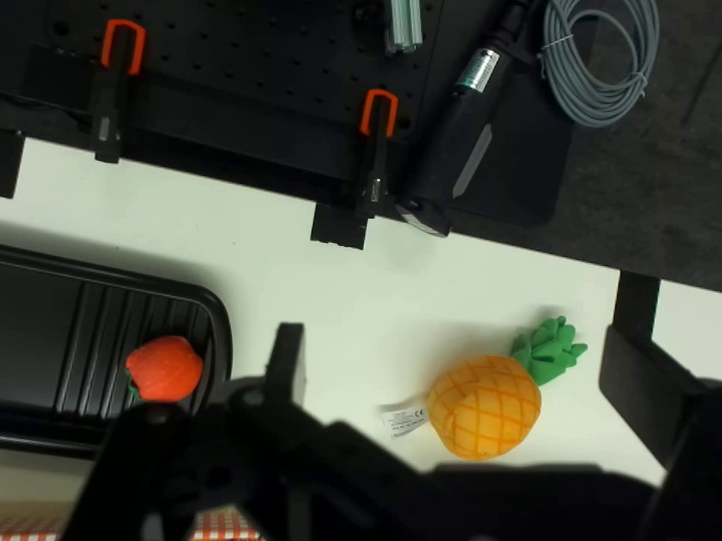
<question>If I'm looking through this camera, how far away is point (x=136, y=110)?</question>
<answer>Point (x=136, y=110) sits about 17.8 inches away.</answer>
<question>Depth reading at point (x=214, y=187)?</question>
<answer>Depth: 18.7 inches.</answer>
<question>What distance separates point (x=48, y=344) from the camera?</question>
<answer>Estimated at 17.5 inches.</answer>
<question>What is the Euclidean distance between point (x=56, y=375) and point (x=214, y=187)?</question>
<answer>Estimated: 8.0 inches.</answer>
